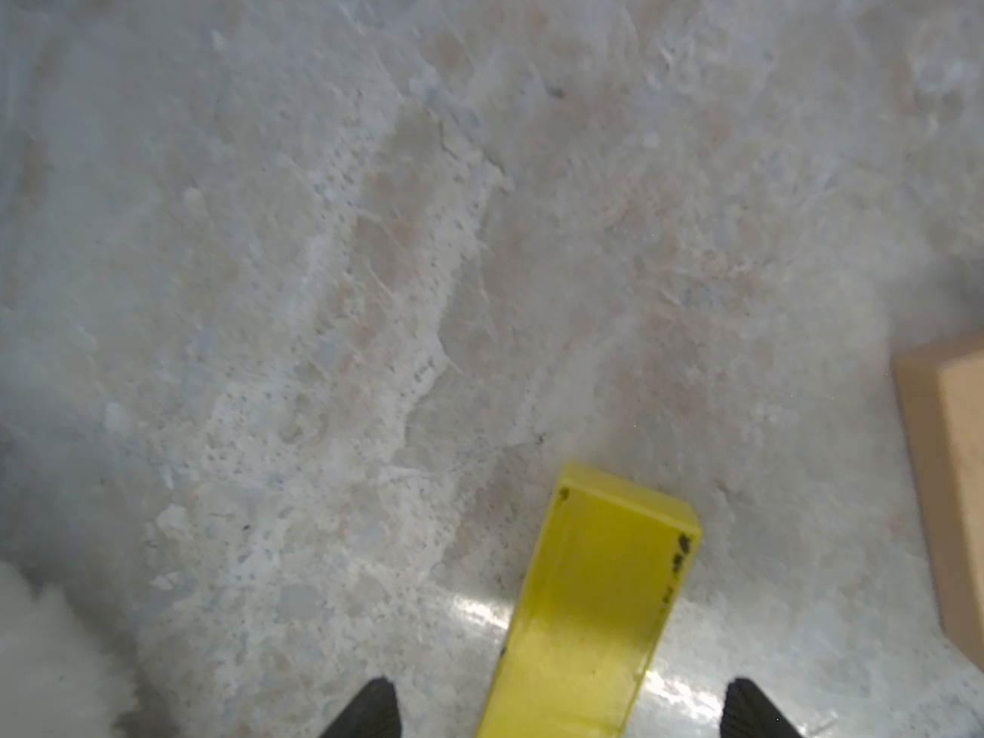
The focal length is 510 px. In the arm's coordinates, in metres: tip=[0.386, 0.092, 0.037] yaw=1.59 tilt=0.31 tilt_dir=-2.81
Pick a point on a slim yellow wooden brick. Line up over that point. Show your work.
Slim yellow wooden brick: pixel (585, 617)
Spot straight below the gripper: (567, 675)
Error right in the image ≈ 0.003 m
Error up in the image ≈ 0.013 m
Image right, in the arm's axes = (cos(yaw), sin(yaw)) = (cos(1.59), sin(1.59)) = (-0.019, 1.000)
Image up, in the arm's axes = (-sin(yaw), cos(yaw)) = (-1.000, -0.019)
Move = error right × image right + error up × image up = 0.003 × (-0.019, 1.000) + 0.013 × (-1.000, -0.019) = (-0.013, 0.003) m
New position = tip + move = (0.386, 0.092) + (-0.013, 0.003) = (0.373, 0.095) m
Distance to move = √((-0.013)² + 0.003²) = 0.013 m
Lined up to begin with (within 0.02 m)? 0.013 < 0.02, so yes
